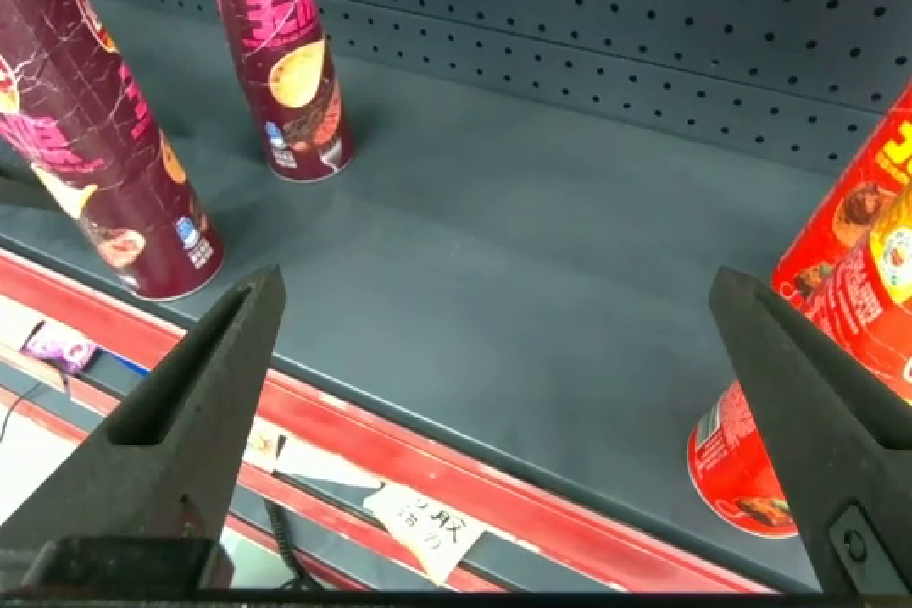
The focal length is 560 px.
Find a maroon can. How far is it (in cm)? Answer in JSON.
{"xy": [26, 51], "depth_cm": 21.0}
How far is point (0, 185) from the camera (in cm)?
33.9
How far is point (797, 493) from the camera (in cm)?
9.3
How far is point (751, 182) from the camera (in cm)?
38.8
